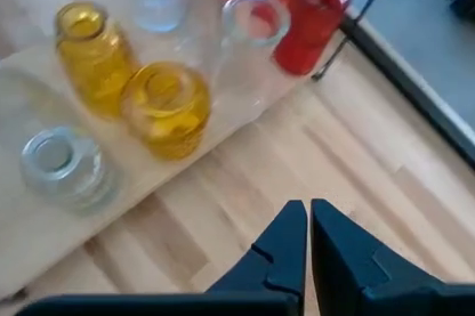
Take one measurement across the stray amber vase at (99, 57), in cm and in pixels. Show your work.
Actual size ≈ 5.5 cm
Opposite edges: (68, 73), (128, 43)
Apparent size = sqrt((128 - 68)^2 + (73 - 43)^2) = 67 px
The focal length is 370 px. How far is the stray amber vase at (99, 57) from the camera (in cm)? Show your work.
Depth = focal length * actual size / apparent size = 370 * 5.5 / 67 = 30.4 cm
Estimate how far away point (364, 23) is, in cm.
51.2
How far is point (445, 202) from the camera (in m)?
0.46
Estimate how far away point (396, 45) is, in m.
1.62
